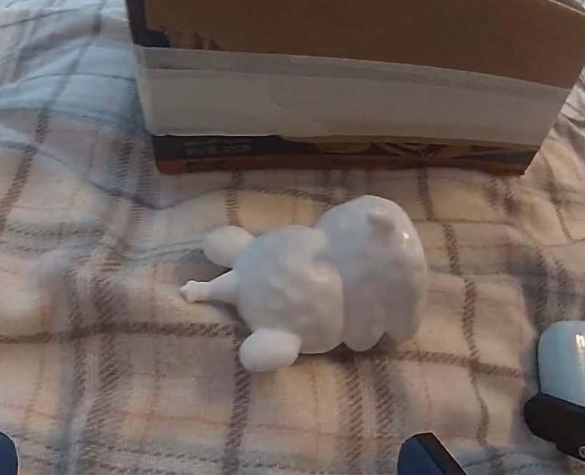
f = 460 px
Q: How far off is the point at (x=134, y=16) from whoever took this picture, in centimetres? Tell me briefly.
A: 15.1 centimetres, roughly.
Q: Ranking the point at (x=404, y=262) and the point at (x=544, y=73) by distance from the camera, which comes out farther? Tell me briefly.
A: That's the point at (x=544, y=73).
Q: Looking at this photo, what's the depth of the point at (x=174, y=384), in centimetres? Tell me briefly.
A: Maybe 14.0 centimetres.
Q: Which sits in front relative to the camera, the point at (x=316, y=323) or the point at (x=508, y=330)? Tell me briefly.
A: The nearer one is the point at (x=316, y=323).
Q: How far off is the point at (x=288, y=84) from whoever took this picture, in centimetres? Tell me briefly.
A: Depth: 18.2 centimetres.
